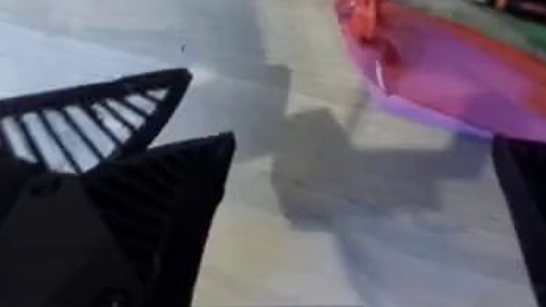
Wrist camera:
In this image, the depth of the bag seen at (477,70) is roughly 8 in.
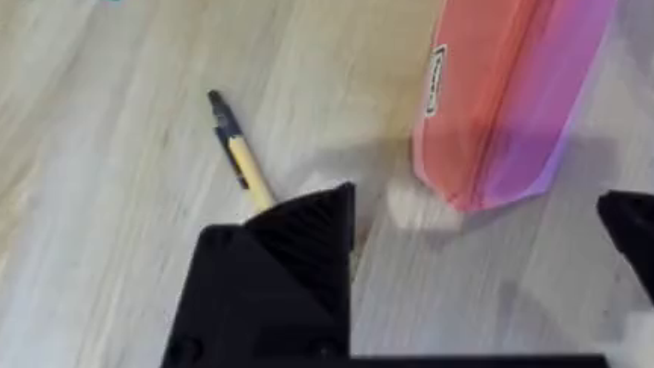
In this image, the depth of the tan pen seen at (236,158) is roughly 14 in.
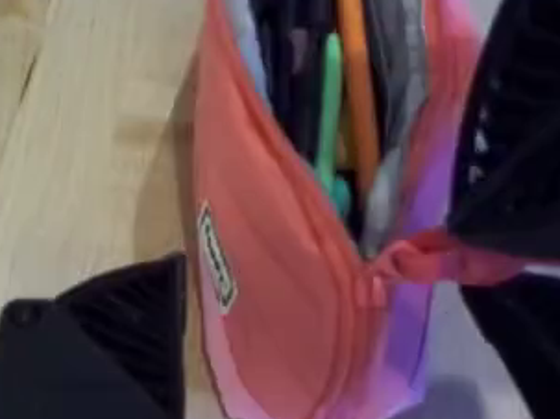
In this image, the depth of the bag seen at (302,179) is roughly 8 in.
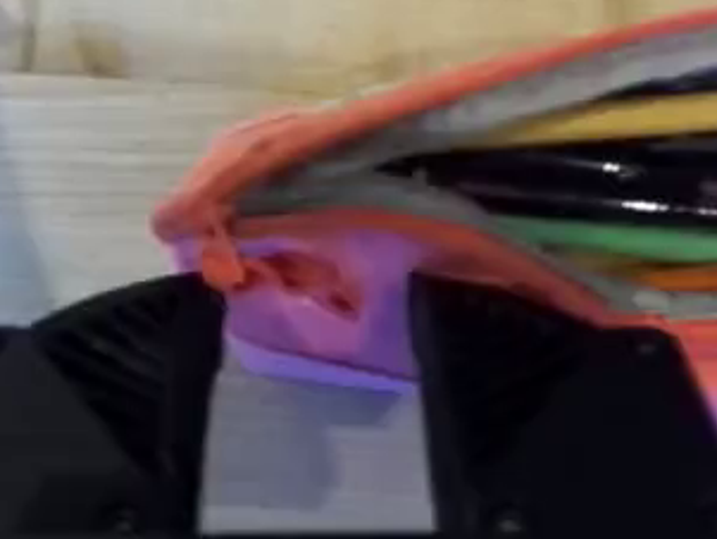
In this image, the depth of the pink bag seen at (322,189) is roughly 8 in.
